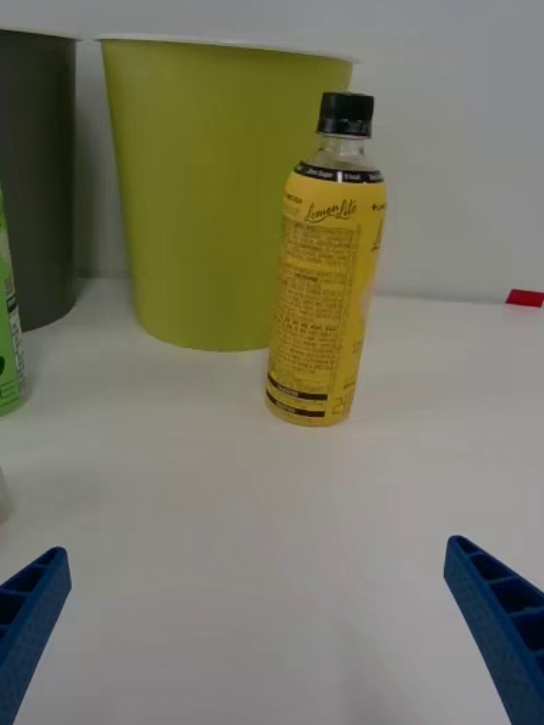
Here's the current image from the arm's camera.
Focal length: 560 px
The distance from the camera to point (70, 512) is 0.294 m.
The straight-line distance between the light green bin at (216, 188) and the yellow-orange bottle at (325, 262) is 0.128 m.
Looking through the camera, the yellow-orange bottle at (325, 262) is about 0.335 m away.
The distance from the camera to point (206, 532) is 0.291 m.
The z-distance from the camera to the light green bin at (216, 188) is 0.417 m.
The distance from the camera to point (410, 301) is 0.646 m.
In this image, the depth of point (115, 411) is roughly 0.385 m.
The image puts point (278, 702) at a depth of 0.211 m.
